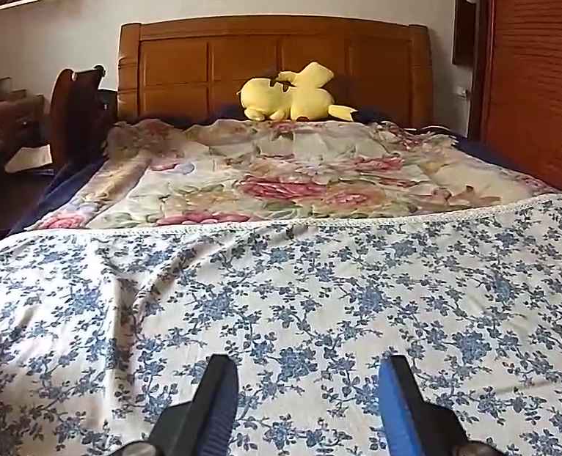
* **nearest to cam (point (492, 72)|point (179, 232)):** point (179, 232)
* **point (102, 262) z distance from camera (cm):** 71.4
* **point (403, 4) camera depth (cm):** 195.9
* **depth at point (351, 121) (cm):** 177.8
* **farther one between point (488, 231) and point (249, 383):** point (488, 231)
* **spatial distance point (179, 232) to point (102, 262) (cm):** 19.7
